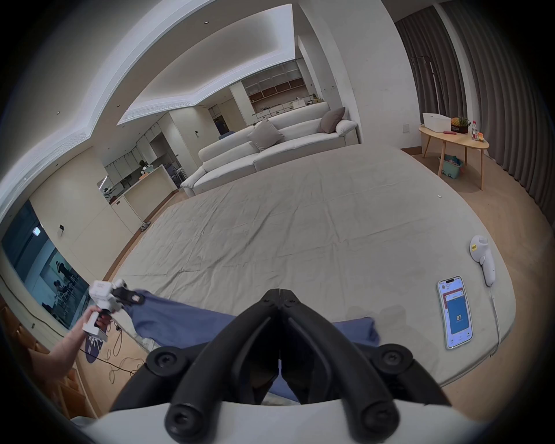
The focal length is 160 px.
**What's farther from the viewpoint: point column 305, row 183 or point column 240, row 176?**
point column 240, row 176

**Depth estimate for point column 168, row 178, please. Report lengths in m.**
4.03 m

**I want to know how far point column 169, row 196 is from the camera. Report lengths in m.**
4.08 m

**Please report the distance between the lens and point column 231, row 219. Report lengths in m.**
0.72 m

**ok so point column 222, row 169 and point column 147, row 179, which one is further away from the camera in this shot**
point column 147, row 179

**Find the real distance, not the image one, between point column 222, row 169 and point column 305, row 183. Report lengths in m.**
1.96 m

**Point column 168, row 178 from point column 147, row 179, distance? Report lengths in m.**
0.73 m

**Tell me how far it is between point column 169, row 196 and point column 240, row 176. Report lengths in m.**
3.27 m

